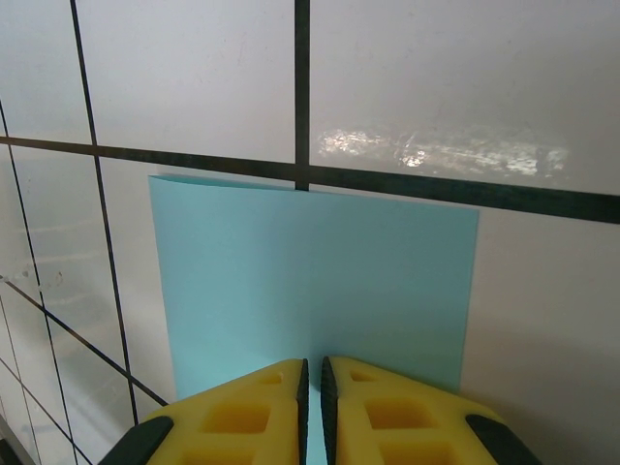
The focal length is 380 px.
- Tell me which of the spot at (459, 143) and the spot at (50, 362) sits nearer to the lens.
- The spot at (459, 143).
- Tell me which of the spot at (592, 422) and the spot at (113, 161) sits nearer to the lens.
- The spot at (592, 422).
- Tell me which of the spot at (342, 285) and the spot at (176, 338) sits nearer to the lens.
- The spot at (342, 285).
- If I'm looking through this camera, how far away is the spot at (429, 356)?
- About 0.075 m.
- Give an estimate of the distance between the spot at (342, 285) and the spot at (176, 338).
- About 0.079 m.
